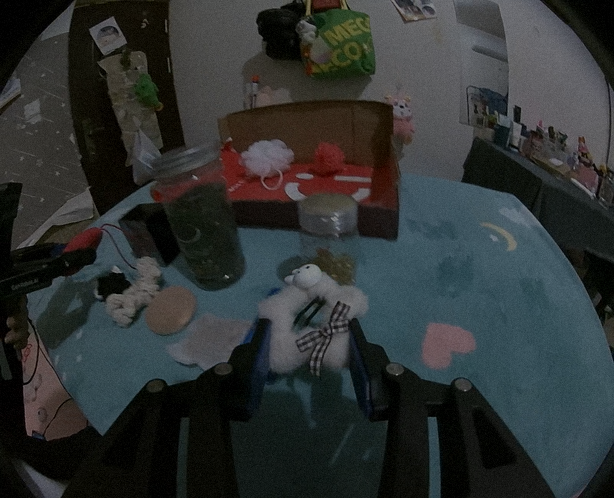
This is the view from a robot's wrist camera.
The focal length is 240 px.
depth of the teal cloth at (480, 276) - 192 millimeters
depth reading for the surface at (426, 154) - 1031 millimeters
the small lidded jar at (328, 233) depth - 150 millimeters
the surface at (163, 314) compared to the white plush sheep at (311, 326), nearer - the white plush sheep at (311, 326)
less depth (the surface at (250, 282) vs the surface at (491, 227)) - the surface at (250, 282)
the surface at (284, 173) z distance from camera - 427 millimeters
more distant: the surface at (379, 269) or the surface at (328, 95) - the surface at (328, 95)
